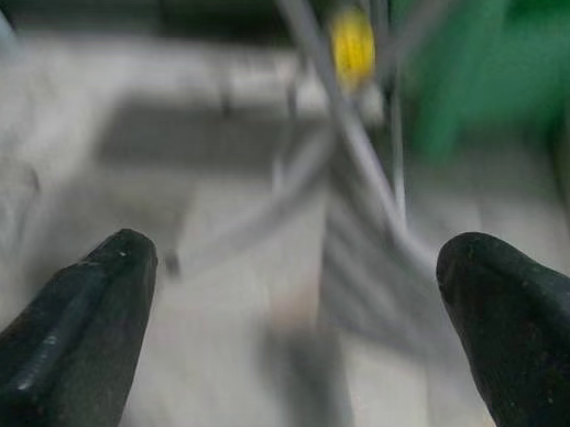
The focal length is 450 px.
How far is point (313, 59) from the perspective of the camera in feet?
1.696

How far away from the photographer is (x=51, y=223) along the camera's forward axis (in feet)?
2.800

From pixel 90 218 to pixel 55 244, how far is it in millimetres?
79

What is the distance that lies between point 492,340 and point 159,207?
840mm

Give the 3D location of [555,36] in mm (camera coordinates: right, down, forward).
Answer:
(497, -325, 852)

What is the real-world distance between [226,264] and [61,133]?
51.4 centimetres

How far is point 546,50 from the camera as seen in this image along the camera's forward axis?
875 mm

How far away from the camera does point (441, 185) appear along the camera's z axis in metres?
0.907

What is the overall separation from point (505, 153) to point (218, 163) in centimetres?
60.2

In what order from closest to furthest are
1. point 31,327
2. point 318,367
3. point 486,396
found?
1. point 31,327
2. point 486,396
3. point 318,367

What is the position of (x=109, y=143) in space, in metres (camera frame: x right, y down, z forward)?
(-0.384, -0.153, 0.973)

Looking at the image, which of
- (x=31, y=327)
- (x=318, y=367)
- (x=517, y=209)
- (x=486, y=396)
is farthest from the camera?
(x=517, y=209)

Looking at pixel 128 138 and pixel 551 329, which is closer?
pixel 551 329

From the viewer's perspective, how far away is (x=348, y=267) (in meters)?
0.811

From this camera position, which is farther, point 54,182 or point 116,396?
point 54,182

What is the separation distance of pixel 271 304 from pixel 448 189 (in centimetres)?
42.2

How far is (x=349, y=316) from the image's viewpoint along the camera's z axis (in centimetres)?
76.6

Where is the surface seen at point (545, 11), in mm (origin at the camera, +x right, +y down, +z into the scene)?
(465, -361, 829)

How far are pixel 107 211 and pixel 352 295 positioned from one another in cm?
49.3

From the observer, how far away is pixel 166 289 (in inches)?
30.73

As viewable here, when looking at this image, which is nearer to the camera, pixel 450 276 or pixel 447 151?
pixel 450 276

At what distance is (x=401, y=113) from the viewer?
3.369ft

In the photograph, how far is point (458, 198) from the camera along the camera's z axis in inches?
35.03
